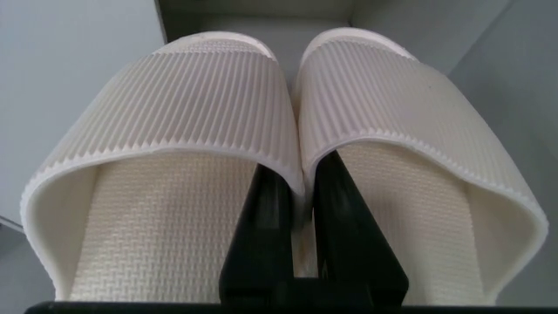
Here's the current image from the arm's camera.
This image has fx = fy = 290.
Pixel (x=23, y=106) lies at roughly 9.3 inches from the camera.
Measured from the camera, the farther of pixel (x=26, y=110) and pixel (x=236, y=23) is pixel (x=236, y=23).
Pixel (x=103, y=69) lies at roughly 8.9 inches from the camera.
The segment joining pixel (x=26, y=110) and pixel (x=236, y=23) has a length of 14.4 inches.
